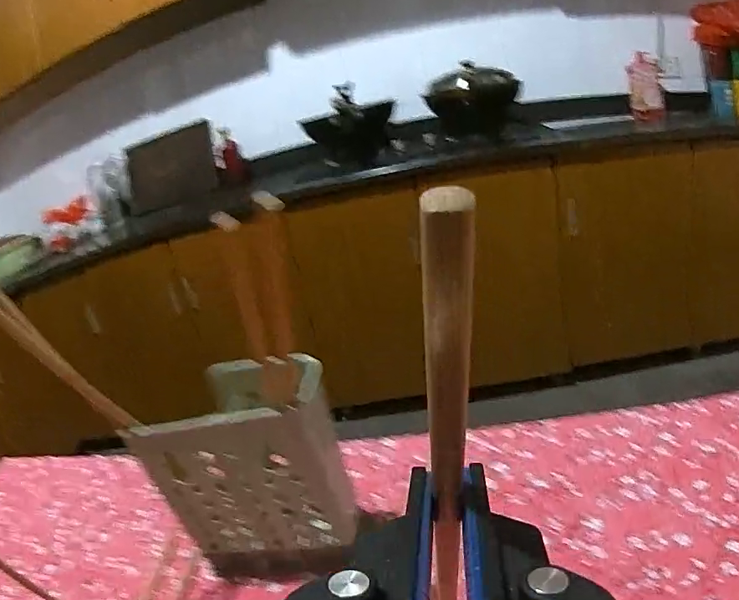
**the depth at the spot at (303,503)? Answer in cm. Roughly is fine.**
31 centimeters

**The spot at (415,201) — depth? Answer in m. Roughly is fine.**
1.36 meters

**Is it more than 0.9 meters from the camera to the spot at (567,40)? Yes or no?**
yes

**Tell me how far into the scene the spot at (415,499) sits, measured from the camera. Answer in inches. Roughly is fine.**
4 inches

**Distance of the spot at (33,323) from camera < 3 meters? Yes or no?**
yes

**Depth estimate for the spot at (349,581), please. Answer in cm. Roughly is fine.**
8 centimeters

